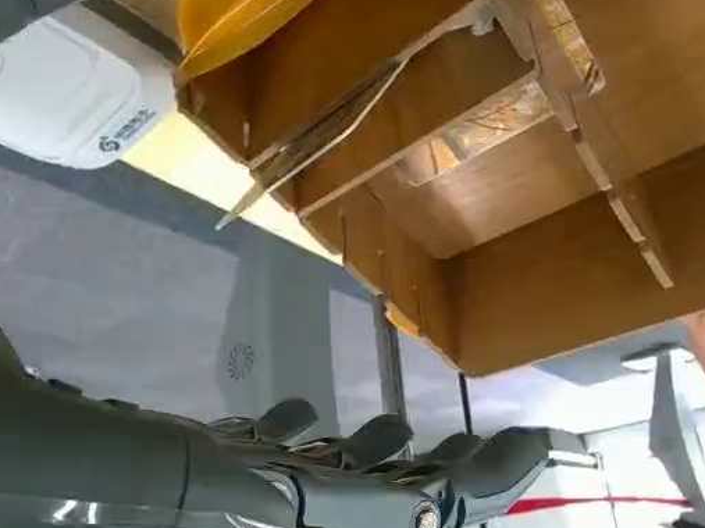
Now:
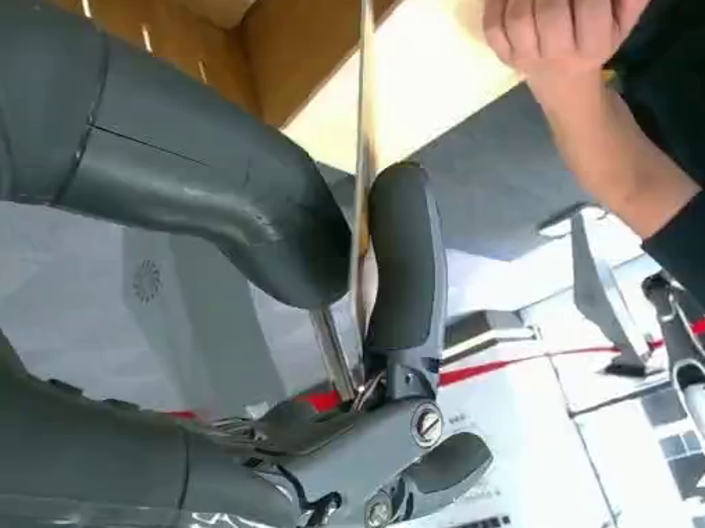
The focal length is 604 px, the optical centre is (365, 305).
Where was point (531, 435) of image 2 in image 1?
out of view
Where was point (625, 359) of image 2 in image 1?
[696, 516]
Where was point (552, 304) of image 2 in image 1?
[621, 435]
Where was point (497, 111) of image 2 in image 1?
hidden
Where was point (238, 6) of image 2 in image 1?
[461, 245]
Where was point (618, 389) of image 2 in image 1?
out of view
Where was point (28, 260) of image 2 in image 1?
[128, 305]
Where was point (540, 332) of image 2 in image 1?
[602, 461]
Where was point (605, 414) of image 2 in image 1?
out of view
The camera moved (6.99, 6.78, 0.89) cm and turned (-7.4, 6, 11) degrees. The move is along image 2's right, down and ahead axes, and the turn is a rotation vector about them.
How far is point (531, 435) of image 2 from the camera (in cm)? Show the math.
Same point in image 1: out of view, so can't triangulate
Estimated depth ≈ 515.5 cm
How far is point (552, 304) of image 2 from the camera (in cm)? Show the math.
Same point in image 1: (621, 435)
Lens distortion: small
With the camera's turn undone = (621, 435) rotated by (7.4, -6, -11) degrees = (558, 310)
Disparity in x = 558 - 552 = 6 px, too small to triangulate
Estimated depth ≈ 612.6 cm
